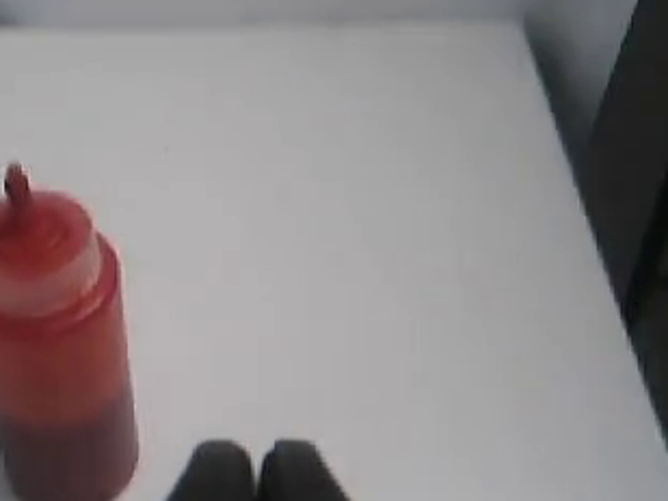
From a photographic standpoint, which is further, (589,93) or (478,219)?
(589,93)

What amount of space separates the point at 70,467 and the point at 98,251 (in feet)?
0.389

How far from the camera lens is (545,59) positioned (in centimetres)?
83.4

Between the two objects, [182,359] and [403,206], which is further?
[403,206]

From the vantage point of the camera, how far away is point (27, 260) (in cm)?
41.7

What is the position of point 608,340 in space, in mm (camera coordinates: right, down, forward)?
(160, 53, 643)

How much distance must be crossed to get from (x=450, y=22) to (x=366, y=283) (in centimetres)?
27.6

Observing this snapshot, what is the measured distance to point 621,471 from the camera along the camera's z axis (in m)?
0.583

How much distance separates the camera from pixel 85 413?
1.563 feet

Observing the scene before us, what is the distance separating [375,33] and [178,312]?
1.000 ft

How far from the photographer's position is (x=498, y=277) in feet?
2.196

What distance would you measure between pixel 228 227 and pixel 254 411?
14.1 cm

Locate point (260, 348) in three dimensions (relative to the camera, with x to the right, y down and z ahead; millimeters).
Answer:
(-43, 57, 618)

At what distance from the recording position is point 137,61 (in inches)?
30.89

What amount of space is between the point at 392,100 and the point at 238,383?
0.269 metres

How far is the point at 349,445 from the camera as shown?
578mm

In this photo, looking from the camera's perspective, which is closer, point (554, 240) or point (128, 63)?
point (554, 240)

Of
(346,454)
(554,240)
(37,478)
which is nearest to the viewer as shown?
(37,478)

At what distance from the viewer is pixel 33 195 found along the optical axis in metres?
0.434

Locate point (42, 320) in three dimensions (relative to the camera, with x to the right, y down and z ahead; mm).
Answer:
(-120, 29, 429)

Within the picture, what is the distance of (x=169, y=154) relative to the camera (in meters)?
0.721

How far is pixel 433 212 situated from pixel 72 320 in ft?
1.058

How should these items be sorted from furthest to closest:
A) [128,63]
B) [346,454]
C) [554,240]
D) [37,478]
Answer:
[128,63] → [554,240] → [346,454] → [37,478]
